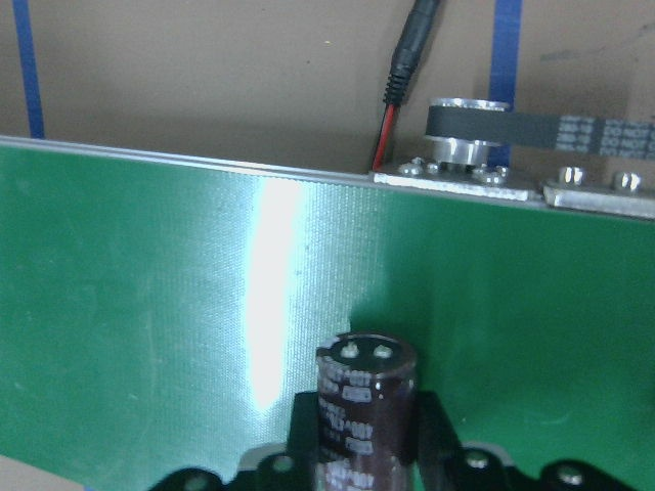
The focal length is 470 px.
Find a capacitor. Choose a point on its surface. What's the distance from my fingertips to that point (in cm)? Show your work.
Where the fingertips would meet: pixel (365, 420), depth ≈ 16.0 cm
Capacitor: pixel (366, 368), depth ≈ 13.7 cm
Ahead = object depth − fingertip depth = 13.7 − 16.0 = -2.3 cm
Right of the fingertips ≈ -0.1 cm
Down from the fingertips ≈ -2.3 cm
Distance = √(ahead² + right² + down²) = √((-2.3)² + (-0.1)² + (-2.3)²) = 3.3 cm
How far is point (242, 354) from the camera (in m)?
0.175
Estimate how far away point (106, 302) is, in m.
0.190
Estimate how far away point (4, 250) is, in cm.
20.1
